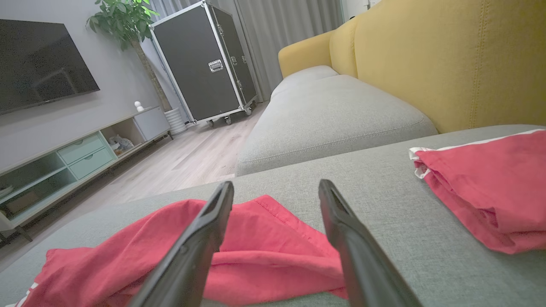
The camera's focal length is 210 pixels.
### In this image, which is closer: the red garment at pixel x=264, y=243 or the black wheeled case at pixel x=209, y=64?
the red garment

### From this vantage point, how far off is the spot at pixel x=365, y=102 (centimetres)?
roughly 67.7 cm

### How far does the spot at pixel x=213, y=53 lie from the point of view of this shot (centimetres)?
roughly 231.6 cm

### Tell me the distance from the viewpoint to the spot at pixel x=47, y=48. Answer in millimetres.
roughly 1848 mm

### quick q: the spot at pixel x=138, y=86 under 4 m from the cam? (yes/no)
yes

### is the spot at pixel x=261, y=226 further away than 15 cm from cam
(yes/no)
yes

